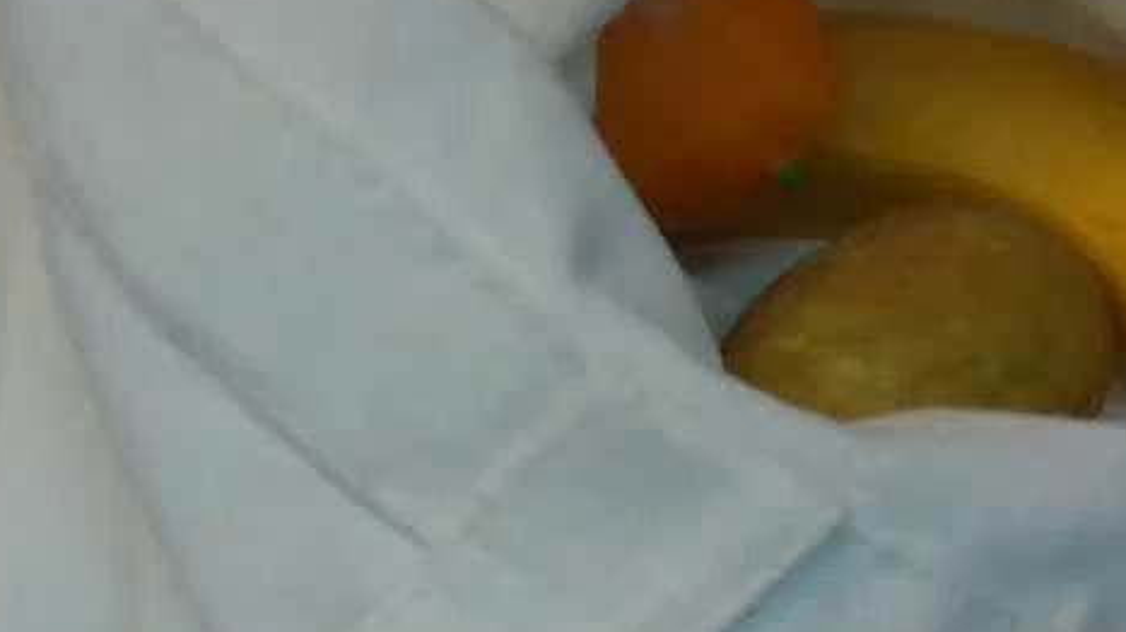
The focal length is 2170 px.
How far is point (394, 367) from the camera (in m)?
0.203
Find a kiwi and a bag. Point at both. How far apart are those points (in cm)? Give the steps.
Kiwi: pixel (941, 314), depth ≈ 31.5 cm
Bag: pixel (232, 502), depth ≈ 20.6 cm
Difference in the image plane ≈ 9.6 cm
Depth difference = 31.5 − 20.6 = 10.9 cm
Distance = √(difference in the image plane² + depth difference²) = √(9.6² + 10.9²) = 14.5 cm
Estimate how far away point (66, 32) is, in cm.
20.6
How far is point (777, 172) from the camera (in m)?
0.343
